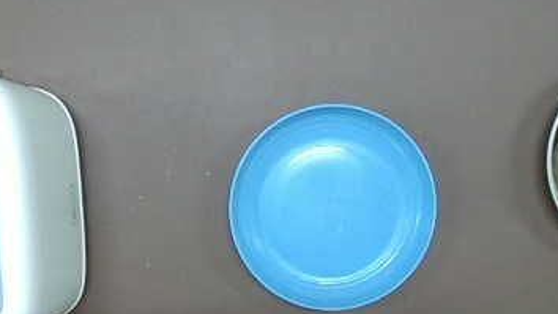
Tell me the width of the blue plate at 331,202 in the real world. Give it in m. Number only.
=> 0.197
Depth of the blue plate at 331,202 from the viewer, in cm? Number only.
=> 60.6
